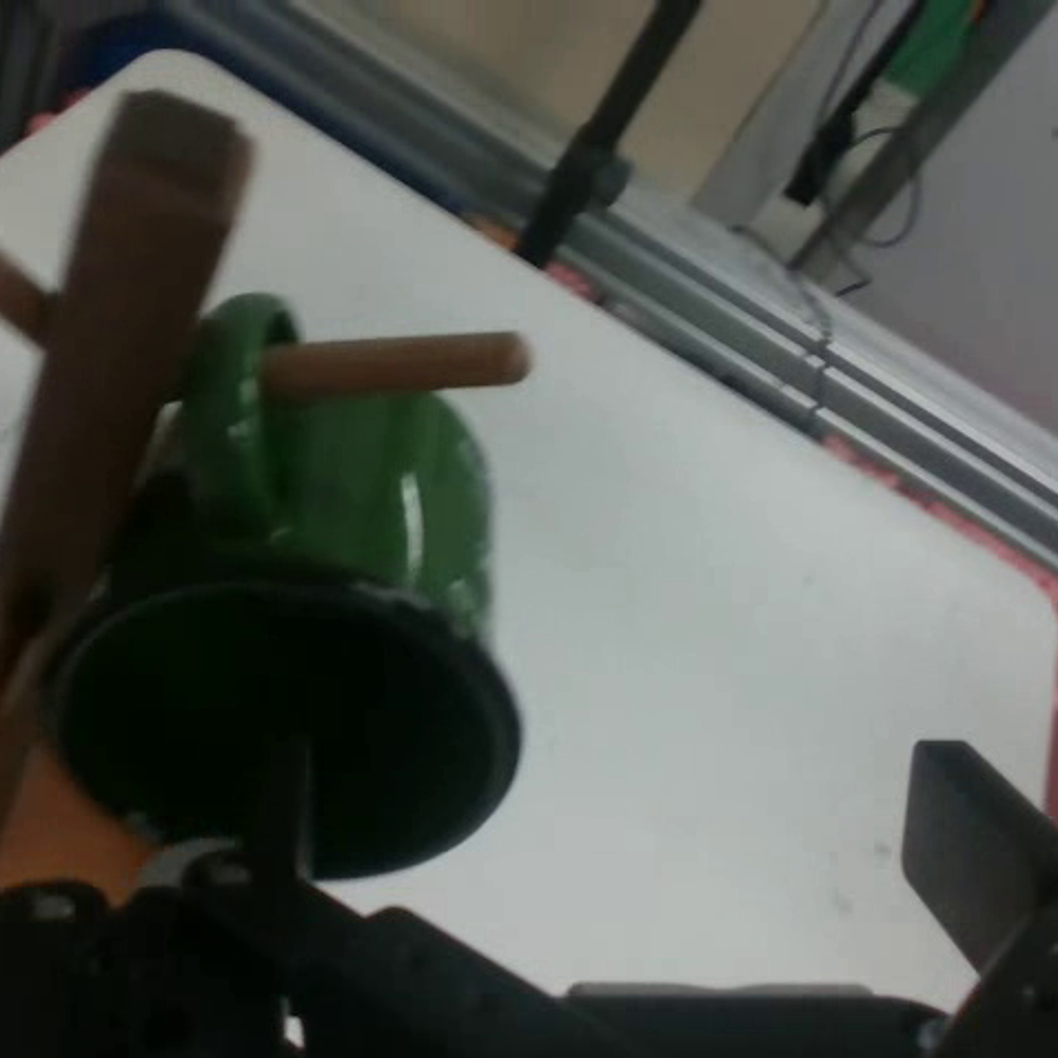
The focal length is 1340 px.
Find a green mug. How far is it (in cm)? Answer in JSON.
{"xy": [300, 588], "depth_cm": 22.6}
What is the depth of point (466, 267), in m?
0.752
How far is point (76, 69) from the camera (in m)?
1.069
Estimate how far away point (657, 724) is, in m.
0.602
